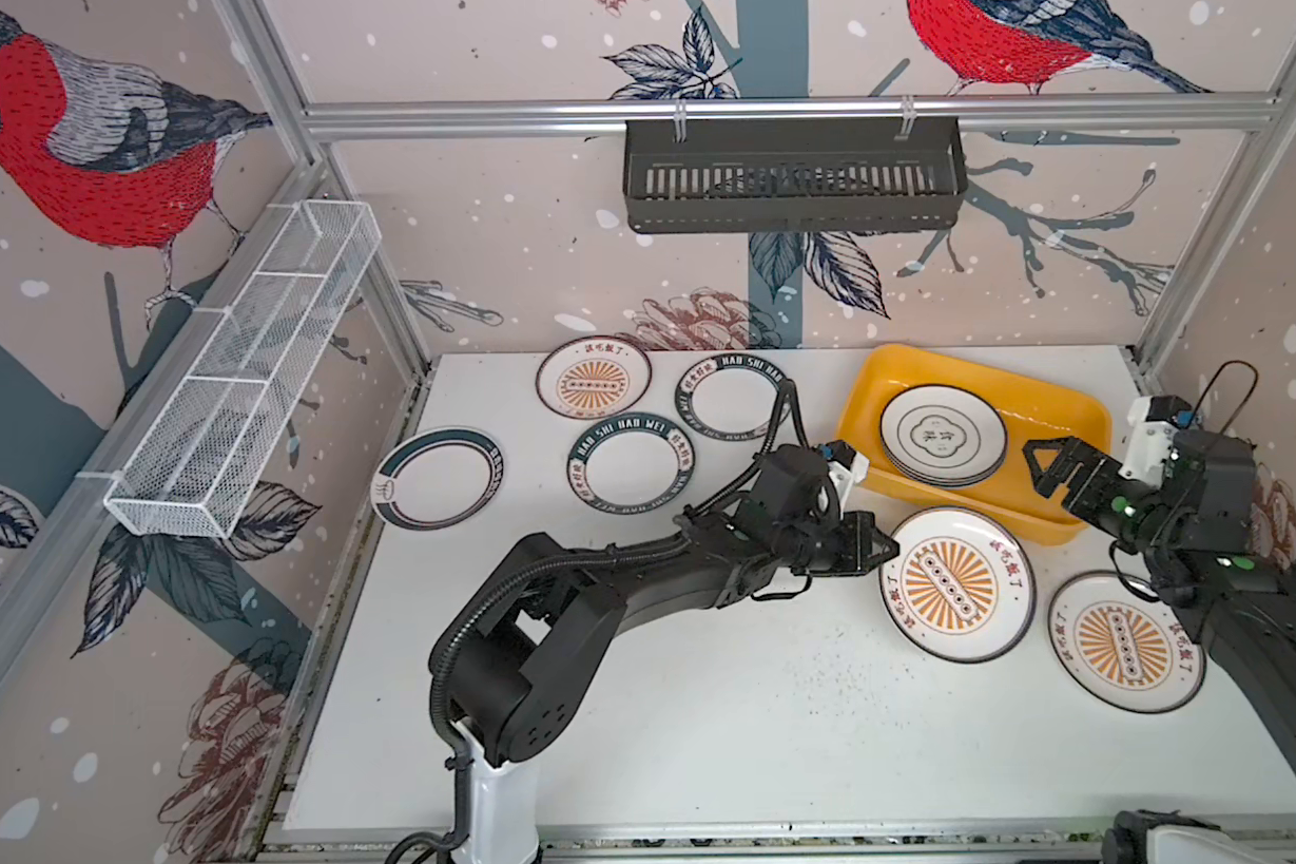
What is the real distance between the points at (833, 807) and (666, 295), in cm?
74.5
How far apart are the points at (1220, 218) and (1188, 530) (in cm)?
62.1
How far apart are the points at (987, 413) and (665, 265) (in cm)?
52.2
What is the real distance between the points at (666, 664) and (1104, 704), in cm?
49.7
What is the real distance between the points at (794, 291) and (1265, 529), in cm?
71.6
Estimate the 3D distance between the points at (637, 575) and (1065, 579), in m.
0.630
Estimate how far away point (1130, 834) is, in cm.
67.3
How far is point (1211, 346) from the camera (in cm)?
115.4
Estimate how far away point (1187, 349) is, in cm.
117.5
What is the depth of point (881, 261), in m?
1.152
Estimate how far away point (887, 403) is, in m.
1.123
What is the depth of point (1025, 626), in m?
0.844
